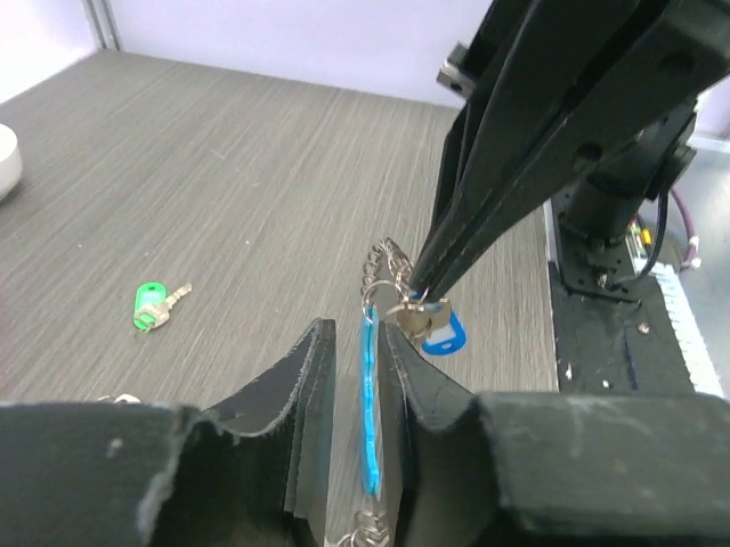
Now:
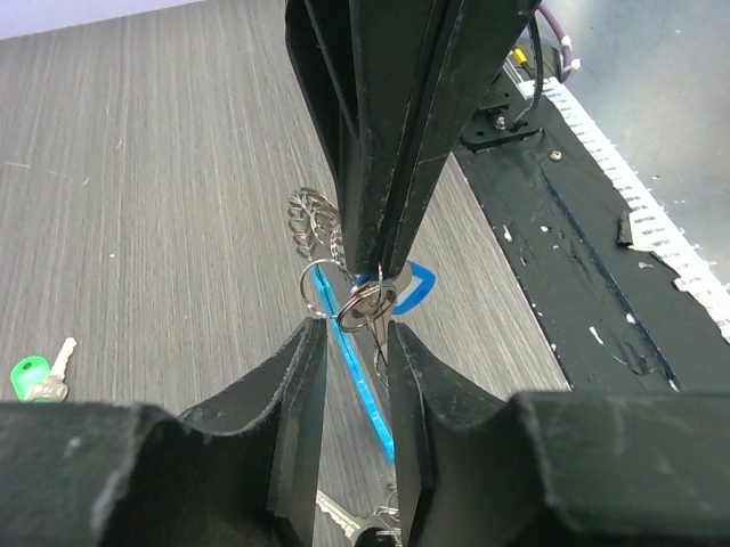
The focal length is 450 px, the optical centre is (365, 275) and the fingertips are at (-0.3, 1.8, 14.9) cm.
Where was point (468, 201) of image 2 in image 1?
[545, 330]
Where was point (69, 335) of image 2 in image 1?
[189, 281]
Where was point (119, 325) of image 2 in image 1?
[226, 292]
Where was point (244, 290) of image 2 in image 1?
[330, 311]
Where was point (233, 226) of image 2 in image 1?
[344, 262]
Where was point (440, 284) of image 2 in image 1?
[490, 384]
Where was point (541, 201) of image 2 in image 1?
[613, 359]
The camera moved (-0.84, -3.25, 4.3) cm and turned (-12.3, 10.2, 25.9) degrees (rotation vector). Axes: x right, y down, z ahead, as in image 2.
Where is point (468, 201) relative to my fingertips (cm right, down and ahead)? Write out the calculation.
In image 1: (545, 330)
Lens distortion: small
With the camera's turn undone = (545, 330) rotated by (12.3, -10.2, -25.9) degrees = (446, 172)
Disparity in y = 172 - 201 = -29 px
Pixels from centre = 172 - 275 = -103 px
Depth = (focal length × move down - pixels from centre × move ahead) / disparity = (450 × (-3.25) - (-103) × 4.3) / (-29) = (-1462.5 - (-442.9)) / (-29) = -1019.6 / (-29) = 35.2 cm
Right of the camera = (x - centre x) × depth / focal length = (468 - 365) × 35.2 / 450 = 8.1 cm
Down from the camera = (y - centre y) × depth / focal length = (201 - 275) × 35.2 / 450 = -5.8 cm
From the fingertips = (right, down, depth) - fingertips = (8.1, -5.8, 35.2) - (-0.3, 1.8, 14.9) = (8.4, -7.6, 20.3) cm
Between the fingers? no
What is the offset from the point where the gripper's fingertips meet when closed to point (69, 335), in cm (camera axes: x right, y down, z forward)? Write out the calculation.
In image 1: (189, 281)
Lens distortion: small
With the camera's turn undone = (189, 281) rotated by (12.3, -10.2, -25.9) degrees = (91, 286)
Disparity in y = 286 - 335 = -49 px
Pixels from centre = 286 - 275 = 11 px
Depth = (focal length × move down - pixels from centre × move ahead) / disparity = (450 × (-3.25) - 11 × 4.3) / (-49) = (-1462.5 - 47.3) / (-49) = -1509.8 / (-49) = 30.8 cm
Right of the camera ≈ -20.6 cm
Down from the camera ≈ 4.2 cm
From the fingertips = (right, down, depth) - fingertips = (-20.6, 4.2, 30.8) - (-0.3, 1.8, 14.9) = (-20.3, 2.4, 15.9) cm
Between the fingers? no
